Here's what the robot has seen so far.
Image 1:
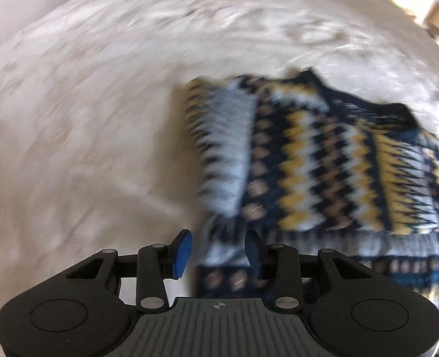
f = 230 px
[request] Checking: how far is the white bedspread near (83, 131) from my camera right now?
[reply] 18.6 centimetres
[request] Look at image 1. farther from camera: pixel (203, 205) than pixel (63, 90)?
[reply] no
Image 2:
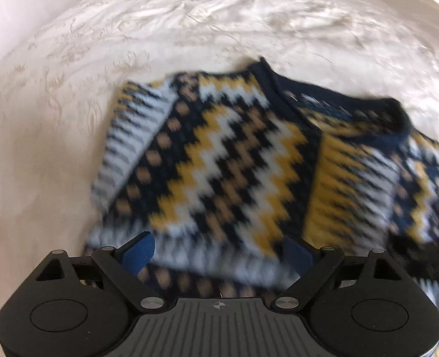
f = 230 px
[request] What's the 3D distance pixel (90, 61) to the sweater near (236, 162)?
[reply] 28.4 centimetres
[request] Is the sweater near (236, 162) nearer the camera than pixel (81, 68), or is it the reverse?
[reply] the sweater near (236, 162)
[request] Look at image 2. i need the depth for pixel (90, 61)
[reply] 27.8 centimetres
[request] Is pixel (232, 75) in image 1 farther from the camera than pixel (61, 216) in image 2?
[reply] yes
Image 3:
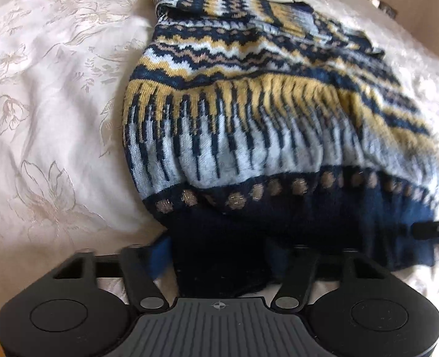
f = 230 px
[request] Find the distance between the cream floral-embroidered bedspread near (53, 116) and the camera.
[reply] 15.3 centimetres
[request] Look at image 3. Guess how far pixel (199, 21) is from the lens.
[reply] 24.6 centimetres
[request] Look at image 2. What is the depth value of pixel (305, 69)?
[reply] 24.6 centimetres
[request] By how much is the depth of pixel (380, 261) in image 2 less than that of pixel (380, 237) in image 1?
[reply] 8.5 centimetres
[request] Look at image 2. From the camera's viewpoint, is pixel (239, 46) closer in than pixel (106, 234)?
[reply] no
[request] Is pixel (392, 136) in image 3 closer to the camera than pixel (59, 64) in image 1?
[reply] yes
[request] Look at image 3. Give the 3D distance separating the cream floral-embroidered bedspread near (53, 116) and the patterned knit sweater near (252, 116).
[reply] 16.7 centimetres
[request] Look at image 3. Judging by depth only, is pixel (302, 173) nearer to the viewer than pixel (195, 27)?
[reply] yes
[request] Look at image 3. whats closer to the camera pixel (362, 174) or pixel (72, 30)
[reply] pixel (362, 174)
